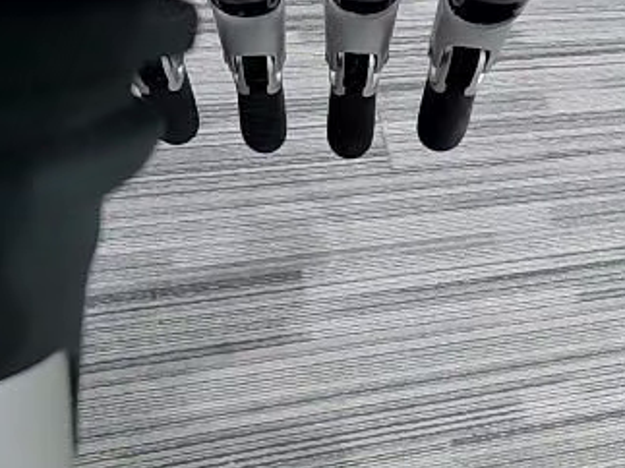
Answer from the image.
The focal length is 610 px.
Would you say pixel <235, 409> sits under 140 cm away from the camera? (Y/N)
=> Y
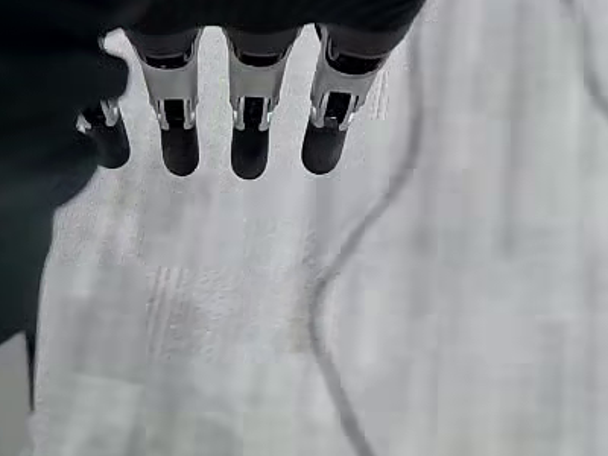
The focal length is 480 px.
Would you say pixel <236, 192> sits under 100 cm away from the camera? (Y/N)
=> Y
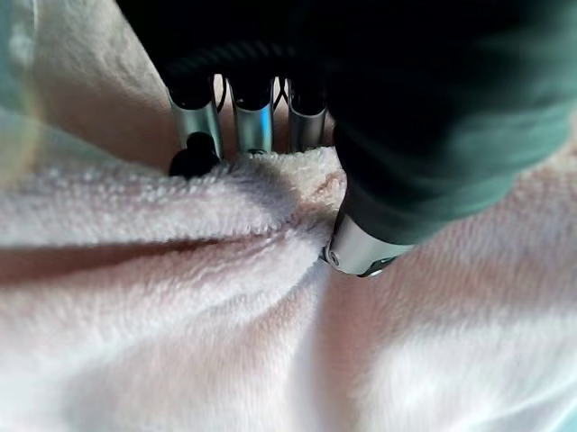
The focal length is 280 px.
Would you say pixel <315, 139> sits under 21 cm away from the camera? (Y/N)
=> Y
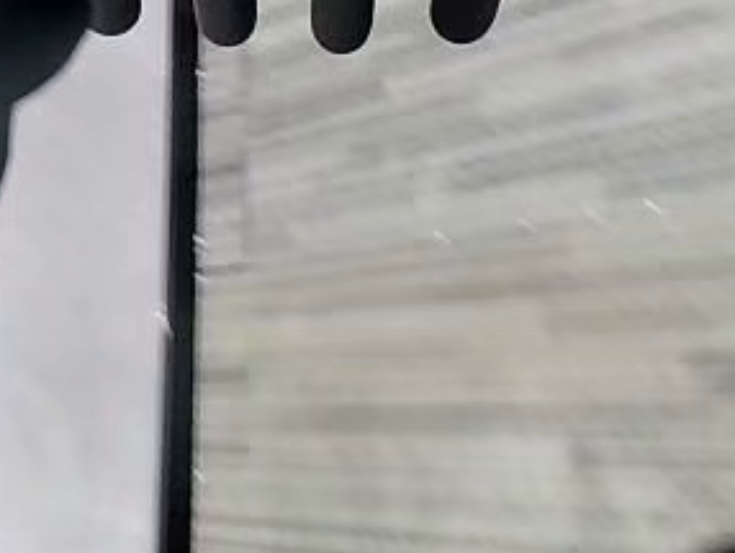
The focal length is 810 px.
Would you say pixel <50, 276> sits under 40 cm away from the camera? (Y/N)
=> N
